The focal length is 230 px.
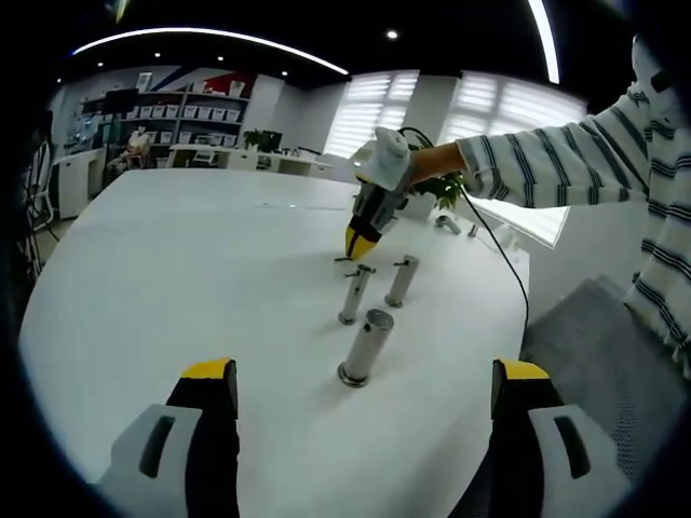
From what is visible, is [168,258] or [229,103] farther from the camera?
[229,103]

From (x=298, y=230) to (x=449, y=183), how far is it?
73.0cm

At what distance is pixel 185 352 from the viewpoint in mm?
128

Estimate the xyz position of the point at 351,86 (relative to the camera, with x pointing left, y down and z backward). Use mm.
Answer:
(160, -3389, -3411)

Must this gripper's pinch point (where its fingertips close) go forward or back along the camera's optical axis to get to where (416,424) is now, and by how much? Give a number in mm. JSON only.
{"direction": "forward", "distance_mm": 23}

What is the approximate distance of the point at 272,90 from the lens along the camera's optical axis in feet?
12.859

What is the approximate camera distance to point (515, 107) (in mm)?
1672

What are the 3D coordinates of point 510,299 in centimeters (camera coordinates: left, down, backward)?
(-34.7, 8.2, -44.1)

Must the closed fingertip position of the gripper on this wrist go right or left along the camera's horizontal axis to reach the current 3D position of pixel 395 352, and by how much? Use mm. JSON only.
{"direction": "right", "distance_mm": 32}

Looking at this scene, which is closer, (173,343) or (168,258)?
(173,343)

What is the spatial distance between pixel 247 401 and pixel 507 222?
8.357ft

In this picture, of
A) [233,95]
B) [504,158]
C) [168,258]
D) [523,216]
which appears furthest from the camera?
[233,95]

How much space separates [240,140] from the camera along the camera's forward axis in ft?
13.310

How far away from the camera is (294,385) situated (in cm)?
14.5

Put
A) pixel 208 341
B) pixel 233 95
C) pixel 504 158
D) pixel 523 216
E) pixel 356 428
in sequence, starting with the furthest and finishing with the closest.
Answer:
pixel 233 95
pixel 523 216
pixel 504 158
pixel 208 341
pixel 356 428

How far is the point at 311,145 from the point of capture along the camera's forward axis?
426.0 cm

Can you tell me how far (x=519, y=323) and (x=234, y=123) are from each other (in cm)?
555.8

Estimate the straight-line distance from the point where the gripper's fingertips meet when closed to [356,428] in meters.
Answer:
0.056

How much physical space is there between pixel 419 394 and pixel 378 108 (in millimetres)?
3902

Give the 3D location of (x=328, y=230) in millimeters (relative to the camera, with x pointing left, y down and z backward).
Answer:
(64, -70, -468)

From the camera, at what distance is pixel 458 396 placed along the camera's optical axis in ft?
0.562

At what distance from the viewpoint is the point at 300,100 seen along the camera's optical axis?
14.760 ft

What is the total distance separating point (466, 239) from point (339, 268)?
801 millimetres

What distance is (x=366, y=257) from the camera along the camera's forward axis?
1.311 feet

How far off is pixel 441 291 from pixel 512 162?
23.9cm

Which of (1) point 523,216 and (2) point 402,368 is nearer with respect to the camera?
(2) point 402,368

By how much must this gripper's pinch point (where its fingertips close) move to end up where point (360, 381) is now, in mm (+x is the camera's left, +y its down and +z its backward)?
(3, 33, -47)
